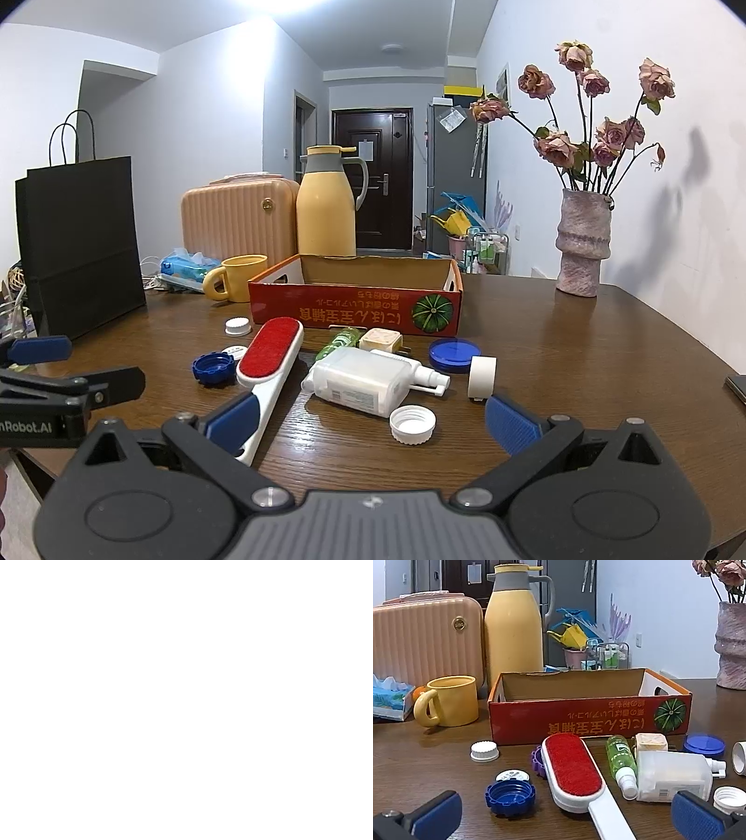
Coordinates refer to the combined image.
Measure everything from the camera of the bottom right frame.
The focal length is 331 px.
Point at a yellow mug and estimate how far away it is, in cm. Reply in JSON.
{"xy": [450, 700], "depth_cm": 57.0}
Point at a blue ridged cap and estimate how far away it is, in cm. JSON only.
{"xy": [510, 797], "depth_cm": 35.7}
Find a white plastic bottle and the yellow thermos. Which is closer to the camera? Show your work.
White plastic bottle: pixel (673, 775), depth: about 33.8 cm
Yellow thermos: pixel (514, 630), depth: about 72.0 cm
Compare the depths: 33.8 < 72.0
Closer: white plastic bottle
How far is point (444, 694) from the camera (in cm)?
56.4
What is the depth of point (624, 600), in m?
2.418
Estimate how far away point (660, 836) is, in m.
0.297
